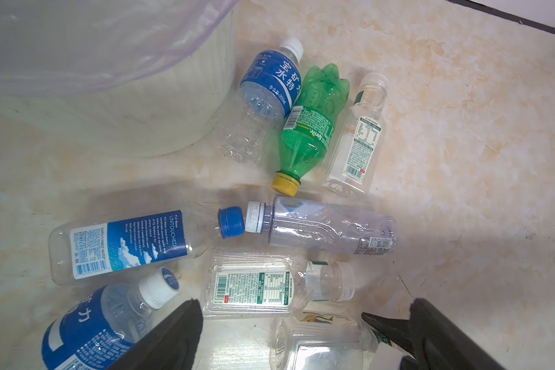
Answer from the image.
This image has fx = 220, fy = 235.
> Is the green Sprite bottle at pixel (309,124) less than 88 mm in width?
yep
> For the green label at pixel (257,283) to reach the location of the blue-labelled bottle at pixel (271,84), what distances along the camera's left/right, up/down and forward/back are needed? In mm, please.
right by 9, up by 193 and forward by 31
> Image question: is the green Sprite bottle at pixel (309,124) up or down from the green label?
up
